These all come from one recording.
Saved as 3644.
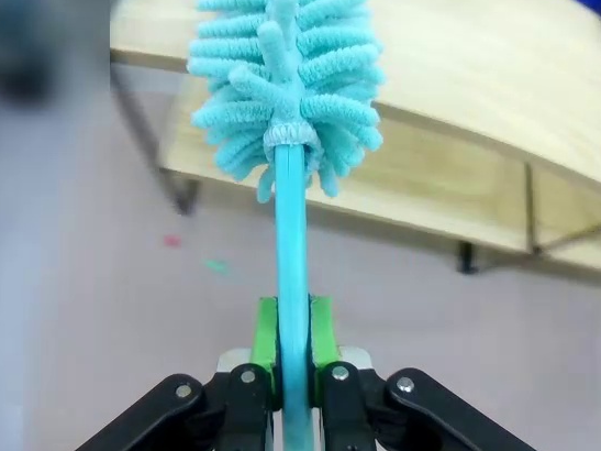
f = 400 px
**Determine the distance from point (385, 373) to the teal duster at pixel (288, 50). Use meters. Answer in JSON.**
{"value_m": 0.476}

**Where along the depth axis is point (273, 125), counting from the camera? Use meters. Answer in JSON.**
{"value_m": 0.126}

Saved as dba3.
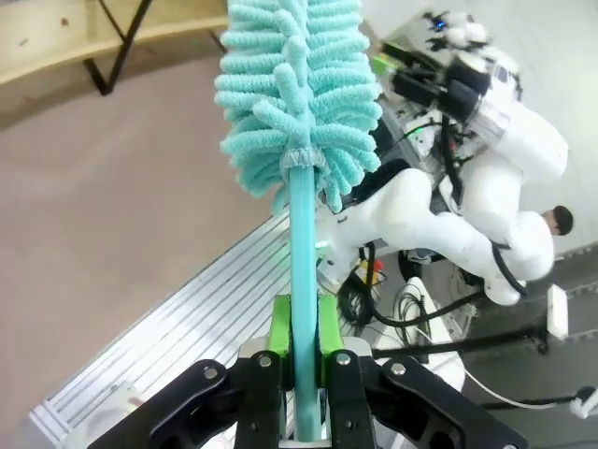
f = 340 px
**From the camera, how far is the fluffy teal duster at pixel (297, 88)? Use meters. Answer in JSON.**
{"value_m": 0.119}

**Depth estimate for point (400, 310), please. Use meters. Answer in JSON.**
{"value_m": 1.117}

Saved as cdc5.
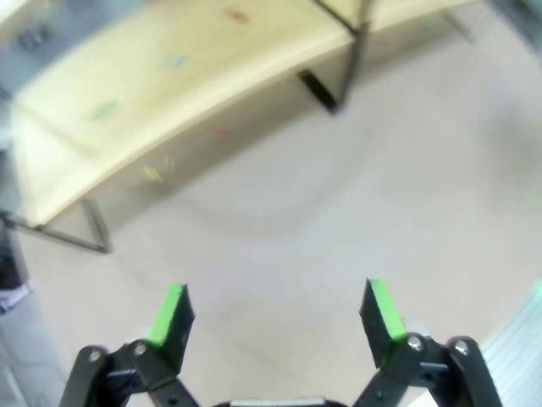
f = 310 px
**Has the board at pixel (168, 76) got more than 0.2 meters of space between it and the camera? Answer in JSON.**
{"value": true}

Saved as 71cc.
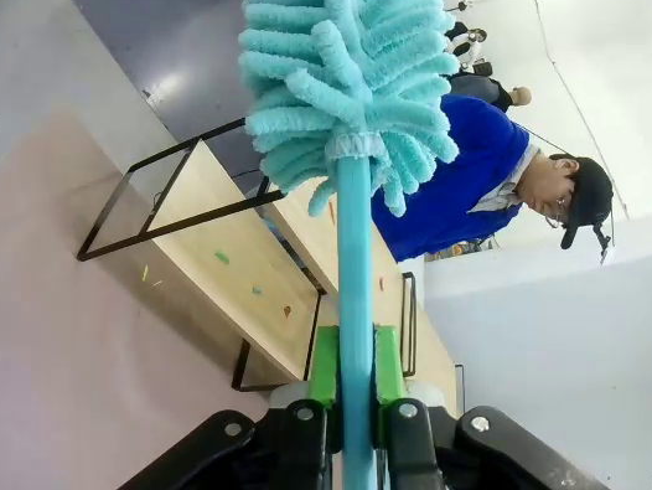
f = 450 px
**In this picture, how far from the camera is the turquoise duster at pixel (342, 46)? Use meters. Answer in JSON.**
{"value_m": 0.119}

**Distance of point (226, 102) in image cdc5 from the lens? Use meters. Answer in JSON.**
{"value_m": 0.279}

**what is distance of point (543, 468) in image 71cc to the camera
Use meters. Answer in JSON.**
{"value_m": 0.078}

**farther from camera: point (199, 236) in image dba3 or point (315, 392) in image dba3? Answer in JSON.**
{"value": "point (199, 236) in image dba3"}

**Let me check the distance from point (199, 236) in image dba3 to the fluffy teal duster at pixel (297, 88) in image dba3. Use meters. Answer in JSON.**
{"value_m": 0.591}

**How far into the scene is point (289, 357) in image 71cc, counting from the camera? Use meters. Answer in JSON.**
{"value_m": 0.748}

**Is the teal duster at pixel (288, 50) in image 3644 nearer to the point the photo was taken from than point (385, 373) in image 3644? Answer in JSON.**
{"value": true}

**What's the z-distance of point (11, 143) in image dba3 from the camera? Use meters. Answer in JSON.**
{"value_m": 0.447}

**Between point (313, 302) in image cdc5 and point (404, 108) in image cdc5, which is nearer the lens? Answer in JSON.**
{"value": "point (313, 302) in image cdc5"}

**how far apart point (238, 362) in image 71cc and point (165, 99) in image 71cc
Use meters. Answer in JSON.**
{"value_m": 1.583}

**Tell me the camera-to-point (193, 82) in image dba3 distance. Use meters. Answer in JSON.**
{"value_m": 0.767}

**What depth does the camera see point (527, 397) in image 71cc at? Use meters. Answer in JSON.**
{"value_m": 3.103}

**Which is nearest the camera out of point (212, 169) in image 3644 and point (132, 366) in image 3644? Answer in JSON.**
{"value": "point (212, 169) in image 3644"}

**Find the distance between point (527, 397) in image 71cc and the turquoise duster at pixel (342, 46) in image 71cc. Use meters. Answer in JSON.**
{"value_m": 3.580}

